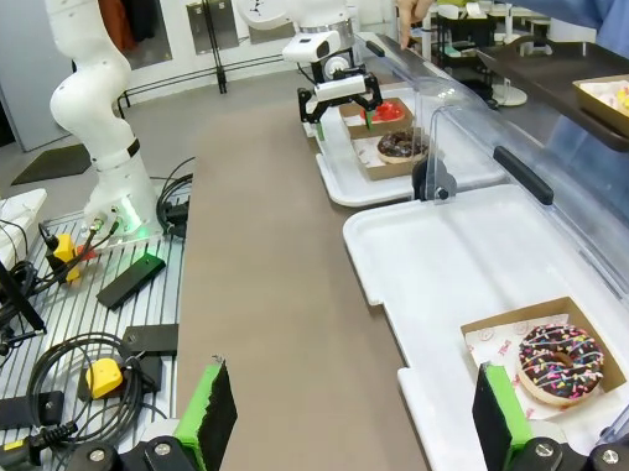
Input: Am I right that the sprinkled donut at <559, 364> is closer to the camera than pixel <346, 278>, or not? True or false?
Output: true
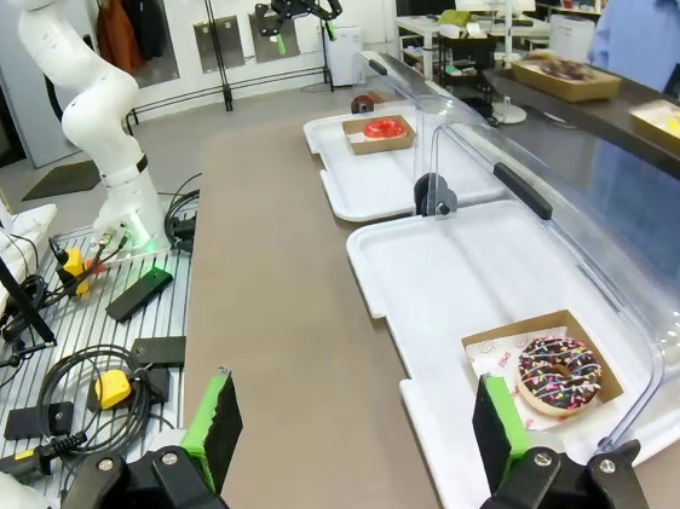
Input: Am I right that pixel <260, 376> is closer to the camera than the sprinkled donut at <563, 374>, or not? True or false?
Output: false
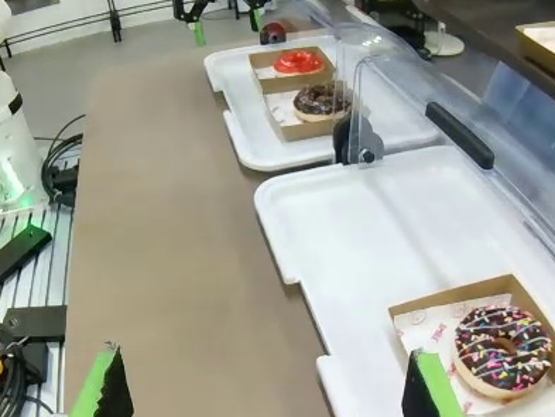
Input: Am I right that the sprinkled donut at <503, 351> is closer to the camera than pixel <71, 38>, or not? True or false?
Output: true
